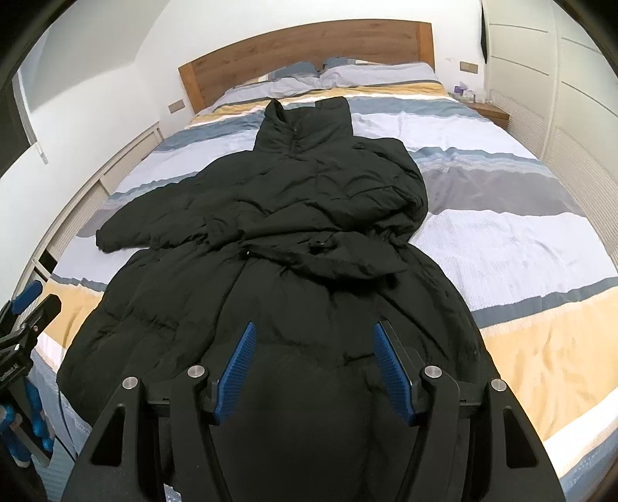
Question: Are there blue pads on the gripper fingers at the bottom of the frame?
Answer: Yes, both of those gripper fingers have blue pads.

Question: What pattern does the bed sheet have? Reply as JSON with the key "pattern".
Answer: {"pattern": "stripes"}

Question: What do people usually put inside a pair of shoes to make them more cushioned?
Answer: Insoles

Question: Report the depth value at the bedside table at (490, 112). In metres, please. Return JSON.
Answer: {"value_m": 0.985}

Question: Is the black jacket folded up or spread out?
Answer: The black jacket is spread out on the bed.

